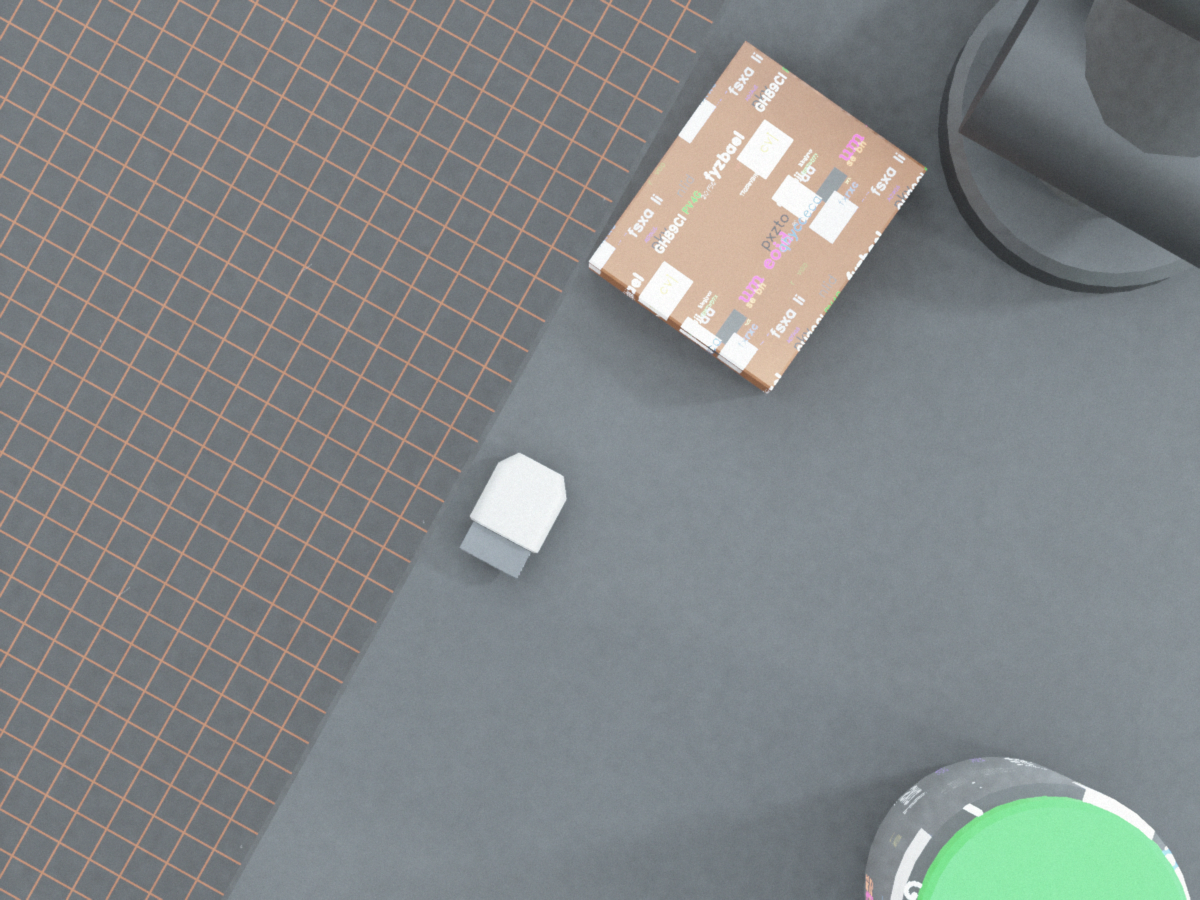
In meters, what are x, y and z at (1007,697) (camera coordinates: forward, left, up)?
(1.024, -0.134, -0.082)

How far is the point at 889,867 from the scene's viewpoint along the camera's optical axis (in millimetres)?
951

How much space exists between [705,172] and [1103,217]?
12.8 centimetres

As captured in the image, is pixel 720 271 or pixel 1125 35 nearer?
pixel 1125 35

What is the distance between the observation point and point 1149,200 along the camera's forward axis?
90.2cm

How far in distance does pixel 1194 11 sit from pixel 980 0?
257mm

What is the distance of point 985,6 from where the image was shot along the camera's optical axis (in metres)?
1.031

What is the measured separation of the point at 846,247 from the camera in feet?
3.289

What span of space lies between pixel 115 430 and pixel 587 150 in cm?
31.8

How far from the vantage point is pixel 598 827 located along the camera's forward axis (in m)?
1.022

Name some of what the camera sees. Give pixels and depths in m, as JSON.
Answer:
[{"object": "box", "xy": [756, 217], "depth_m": 1.003}]

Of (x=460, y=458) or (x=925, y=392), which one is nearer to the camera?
(x=925, y=392)

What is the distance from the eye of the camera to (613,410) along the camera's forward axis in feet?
3.368

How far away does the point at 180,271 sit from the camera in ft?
5.904

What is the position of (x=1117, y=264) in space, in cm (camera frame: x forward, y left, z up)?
(99.3, -16.5, 5.9)

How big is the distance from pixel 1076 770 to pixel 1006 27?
0.244 metres

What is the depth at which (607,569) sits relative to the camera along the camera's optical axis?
3.362ft

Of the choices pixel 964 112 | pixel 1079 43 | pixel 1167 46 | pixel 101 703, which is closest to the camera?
pixel 1167 46
